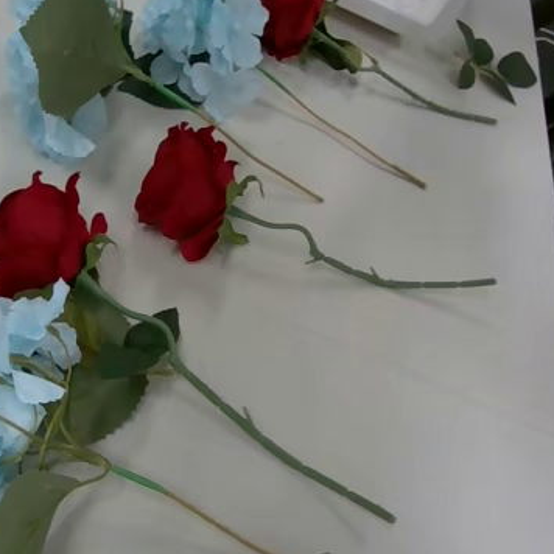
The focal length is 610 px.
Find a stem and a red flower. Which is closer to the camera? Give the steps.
Stem: pixel (316, 252), depth: about 48.5 cm
Red flower: pixel (38, 235), depth: about 34.7 cm
Compare the depths: 34.7 < 48.5
Answer: red flower
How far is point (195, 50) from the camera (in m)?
0.512
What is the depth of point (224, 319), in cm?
43.4
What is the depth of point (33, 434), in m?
0.295
